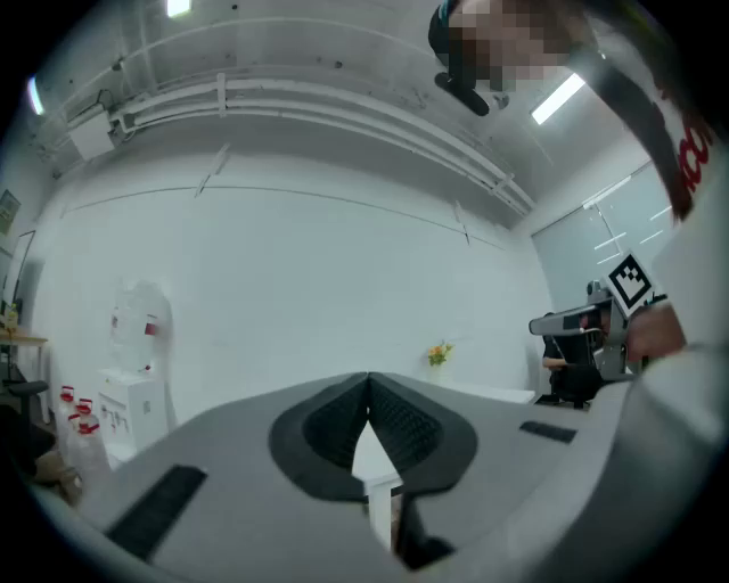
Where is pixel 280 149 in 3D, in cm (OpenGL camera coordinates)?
(-74.5, 124.4, -117.0)

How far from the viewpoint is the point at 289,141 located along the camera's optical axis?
1237 mm

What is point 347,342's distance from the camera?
91.6cm

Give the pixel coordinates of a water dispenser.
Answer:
(134,375)

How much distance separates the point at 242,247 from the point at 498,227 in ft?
9.845

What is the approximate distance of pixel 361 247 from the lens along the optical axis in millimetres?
1124

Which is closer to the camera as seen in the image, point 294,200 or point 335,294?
point 335,294

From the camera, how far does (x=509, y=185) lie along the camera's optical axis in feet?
4.946

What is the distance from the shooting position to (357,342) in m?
0.933

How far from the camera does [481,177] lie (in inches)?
58.15

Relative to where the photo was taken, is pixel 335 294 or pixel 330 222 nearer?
pixel 335 294

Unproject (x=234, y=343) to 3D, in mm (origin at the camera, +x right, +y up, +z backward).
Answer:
(-653, -264, -714)

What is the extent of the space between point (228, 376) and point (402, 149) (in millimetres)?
2774

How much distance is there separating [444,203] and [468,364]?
65.42 inches

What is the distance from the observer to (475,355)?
3.949 feet

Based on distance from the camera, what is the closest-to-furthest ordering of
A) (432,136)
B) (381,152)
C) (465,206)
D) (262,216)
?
(262,216) → (432,136) → (381,152) → (465,206)

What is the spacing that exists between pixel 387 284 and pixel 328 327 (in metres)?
0.469

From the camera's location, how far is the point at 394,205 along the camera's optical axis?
4.483 ft
